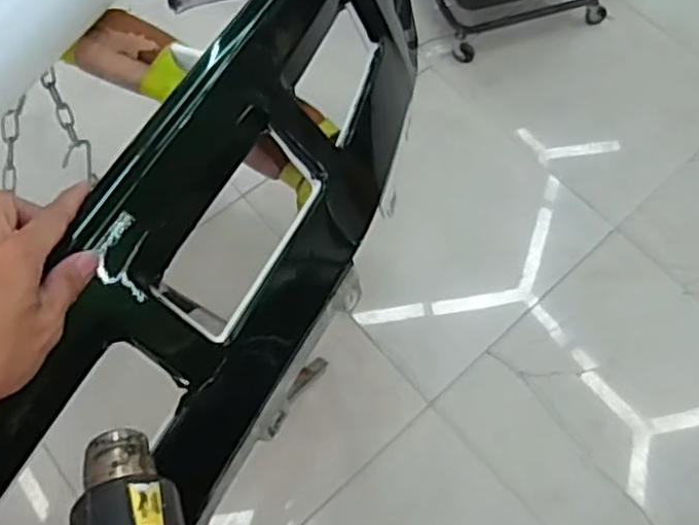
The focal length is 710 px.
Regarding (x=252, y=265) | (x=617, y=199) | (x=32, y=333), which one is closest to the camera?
(x=32, y=333)

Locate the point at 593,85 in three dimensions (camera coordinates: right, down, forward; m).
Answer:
(0.635, -0.465, 1.812)

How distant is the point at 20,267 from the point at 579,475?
4.172 ft

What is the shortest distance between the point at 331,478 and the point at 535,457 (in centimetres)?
39.7

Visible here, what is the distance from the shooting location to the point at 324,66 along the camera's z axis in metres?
1.198

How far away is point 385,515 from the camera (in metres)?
1.300

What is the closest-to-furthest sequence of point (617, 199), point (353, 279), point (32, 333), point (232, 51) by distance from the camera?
point (32, 333) → point (232, 51) → point (353, 279) → point (617, 199)

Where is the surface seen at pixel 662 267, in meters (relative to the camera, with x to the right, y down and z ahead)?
(0.689, 0.002, 1.588)

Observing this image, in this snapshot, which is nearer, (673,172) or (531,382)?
(531,382)

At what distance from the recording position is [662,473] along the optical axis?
1.396 m

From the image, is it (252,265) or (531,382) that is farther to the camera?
(531,382)

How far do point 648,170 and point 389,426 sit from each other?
0.844m

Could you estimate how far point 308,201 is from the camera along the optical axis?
1.814 feet

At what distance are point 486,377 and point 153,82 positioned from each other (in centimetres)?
104.7

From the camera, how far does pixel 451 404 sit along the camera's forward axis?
1438 mm

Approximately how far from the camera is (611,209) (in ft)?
5.410

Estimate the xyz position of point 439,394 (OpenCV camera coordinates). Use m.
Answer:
(0.176, 0.251, 1.440)

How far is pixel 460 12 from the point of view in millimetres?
1731

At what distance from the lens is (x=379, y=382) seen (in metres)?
1.422

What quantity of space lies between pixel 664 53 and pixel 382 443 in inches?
49.40

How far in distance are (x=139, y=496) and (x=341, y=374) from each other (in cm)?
105.6

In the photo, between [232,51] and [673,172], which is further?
[673,172]

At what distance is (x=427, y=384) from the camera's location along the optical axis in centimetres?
144.0
